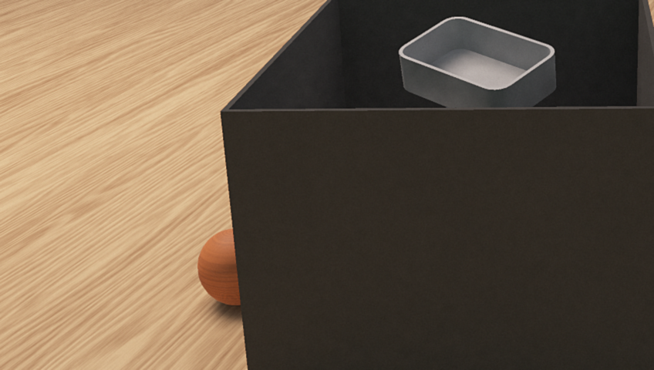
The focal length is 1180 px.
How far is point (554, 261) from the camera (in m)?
0.80
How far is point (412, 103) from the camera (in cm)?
119.7
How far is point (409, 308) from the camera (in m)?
0.84
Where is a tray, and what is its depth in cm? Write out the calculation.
Position in the image: (478, 64)
Opposite edges: (400, 62), (554, 62)
Span in the image = 554 - 400 = 154 px
True span ~ 13.2 cm
Depth = focal length * true span / span in the image = 1180 * 13.2 / 154 = 101.1 cm
